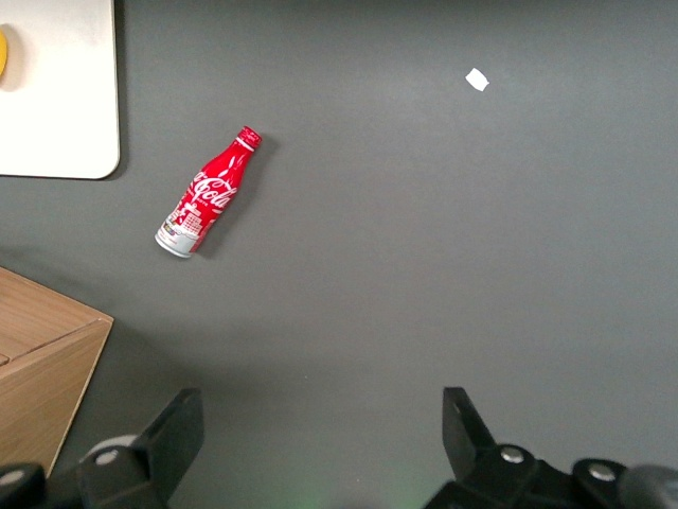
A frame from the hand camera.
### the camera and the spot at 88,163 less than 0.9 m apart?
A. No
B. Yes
B.

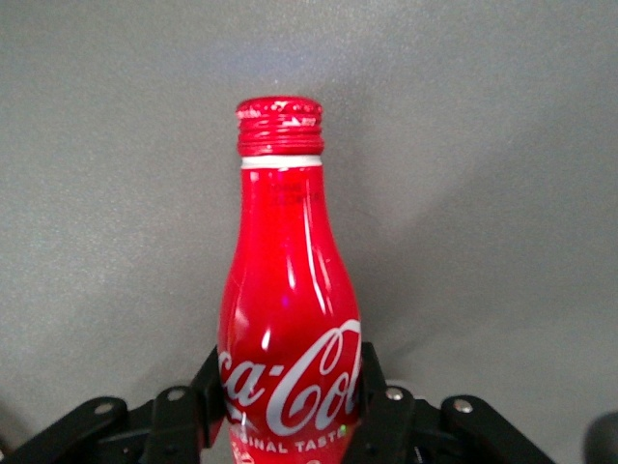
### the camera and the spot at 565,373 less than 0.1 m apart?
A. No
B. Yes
A.

